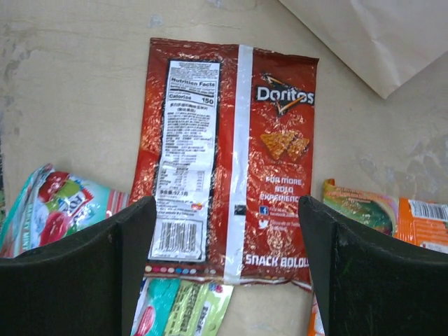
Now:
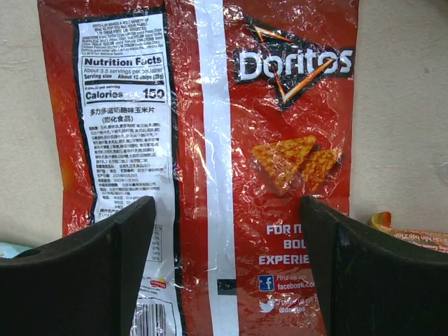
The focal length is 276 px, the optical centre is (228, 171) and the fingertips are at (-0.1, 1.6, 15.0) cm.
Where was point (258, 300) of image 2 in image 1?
[258, 220]
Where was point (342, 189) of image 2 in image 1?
[308, 164]
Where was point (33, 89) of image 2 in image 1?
[131, 91]
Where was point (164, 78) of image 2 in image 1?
[214, 94]
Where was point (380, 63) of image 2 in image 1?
[327, 102]
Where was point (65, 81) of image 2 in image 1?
[157, 87]
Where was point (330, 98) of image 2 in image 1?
[302, 114]
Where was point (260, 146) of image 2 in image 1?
[265, 135]
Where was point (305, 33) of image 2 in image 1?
[291, 82]
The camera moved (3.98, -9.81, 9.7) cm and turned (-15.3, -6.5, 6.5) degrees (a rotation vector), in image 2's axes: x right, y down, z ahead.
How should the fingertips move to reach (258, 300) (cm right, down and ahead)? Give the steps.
Match in image 1: (258, 220)
Lens distortion: small
With the camera's turn undone = (258, 220) rotated by (15.3, 6.5, -6.5) degrees = (291, 140)
Disparity in y = 140 - 300 = -160 px
Pixels from centre = 140 - 171 = -31 px
Depth = (focal length * move down - pixels from centre * move ahead) / disparity = (276 * (-9.81) - (-31) * 9.7) / (-160) = (-2707.56 - (-300.7)) / (-160) = -2406.86 / (-160) = 15.0 cm
Right of the camera = (x - centre x) * depth / focal length = (258 - 228) * 15.0 / 276 = 1.6 cm
Down from the camera = (y - centre y) * depth / focal length = (300 - 171) * 15.0 / 276 = 7.0 cm
Offset = (right, down, depth) - fingertips = (1.6, 7.0, 15.0) - (-0.1, 1.6, 15.0) = (1.7, 5.4, 0.0) cm
If I closed now, would that point be between the fingertips? no
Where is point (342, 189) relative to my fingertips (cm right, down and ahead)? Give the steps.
Match in image 1: (308, 164)
Lens distortion: small
With the camera's turn undone = (308, 164) rotated by (15.3, 6.5, -6.5) degrees = (342, 74)
Disparity in y = 74 - 189 = -115 px
Pixels from centre = 74 - 171 = -97 px
Depth = (focal length * move down - pixels from centre * move ahead) / disparity = (276 * (-9.81) - (-97) * 9.7) / (-115) = (-2707.56 - (-940.9)) / (-115) = -1766.66 / (-115) = 15.4 cm
Right of the camera = (x - centre x) * depth / focal length = (342 - 228) * 15.4 / 276 = 6.4 cm
Down from the camera = (y - centre y) * depth / focal length = (189 - 171) * 15.4 / 276 = 1.0 cm
Offset = (right, down, depth) - fingertips = (6.4, 1.0, 15.4) - (-0.1, 1.6, 15.0) = (6.5, -0.6, 0.4) cm
If I closed now, would that point be between the fingertips? no
